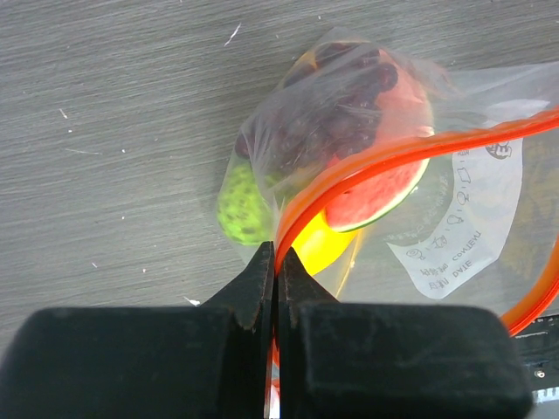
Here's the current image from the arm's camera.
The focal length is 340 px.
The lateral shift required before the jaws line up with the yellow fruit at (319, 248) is 3 centimeters to the right.
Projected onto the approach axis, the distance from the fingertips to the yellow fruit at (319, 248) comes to 7 centimeters.
